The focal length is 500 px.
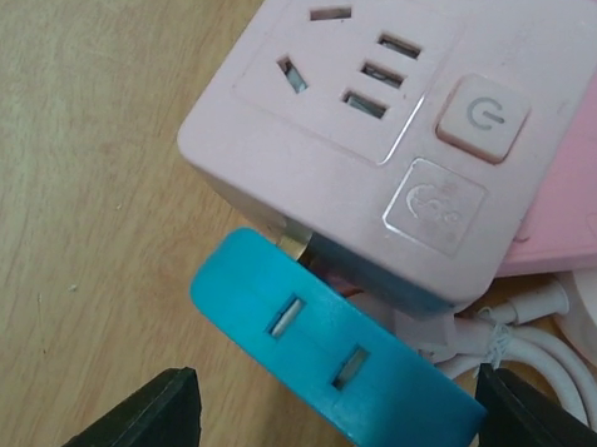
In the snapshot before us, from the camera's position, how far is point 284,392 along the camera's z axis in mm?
167

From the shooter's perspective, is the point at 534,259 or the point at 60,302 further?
the point at 60,302

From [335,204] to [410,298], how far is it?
0.077ft

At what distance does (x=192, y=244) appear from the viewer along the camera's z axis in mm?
163

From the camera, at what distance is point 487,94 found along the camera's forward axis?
7.8cm

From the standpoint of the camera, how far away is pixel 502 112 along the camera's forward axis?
7.7 cm

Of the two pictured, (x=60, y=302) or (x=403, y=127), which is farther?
(x=60, y=302)

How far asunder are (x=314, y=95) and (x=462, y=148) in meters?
0.026

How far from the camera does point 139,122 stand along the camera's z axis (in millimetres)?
161

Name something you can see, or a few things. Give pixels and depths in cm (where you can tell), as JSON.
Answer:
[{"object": "blue plug", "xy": [336, 356], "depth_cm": 8.0}, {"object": "pale pink cube socket", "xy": [399, 112], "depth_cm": 8.1}, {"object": "coiled white cord", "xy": [537, 362]}]

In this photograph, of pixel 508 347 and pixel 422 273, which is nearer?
pixel 422 273

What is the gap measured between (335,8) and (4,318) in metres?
0.133

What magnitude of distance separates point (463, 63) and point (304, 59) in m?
0.027

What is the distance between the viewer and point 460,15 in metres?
0.082

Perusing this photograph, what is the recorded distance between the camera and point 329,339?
0.080 meters

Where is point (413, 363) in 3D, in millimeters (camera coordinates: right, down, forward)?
(19, 23, 79)

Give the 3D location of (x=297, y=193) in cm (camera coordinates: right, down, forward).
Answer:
(0.0, -0.5, 8.0)

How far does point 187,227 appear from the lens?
163 mm
